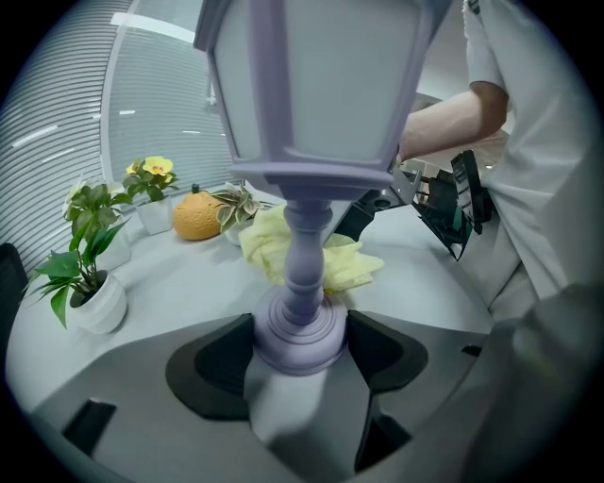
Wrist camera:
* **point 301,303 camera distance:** 7.0 cm.
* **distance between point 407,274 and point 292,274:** 18.0 cm.
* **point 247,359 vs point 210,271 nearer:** Point 247,359.
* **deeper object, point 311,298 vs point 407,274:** Point 407,274.
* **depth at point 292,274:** 6.4 cm.
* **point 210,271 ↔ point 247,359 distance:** 11.7 cm.
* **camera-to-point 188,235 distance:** 19.7 cm.
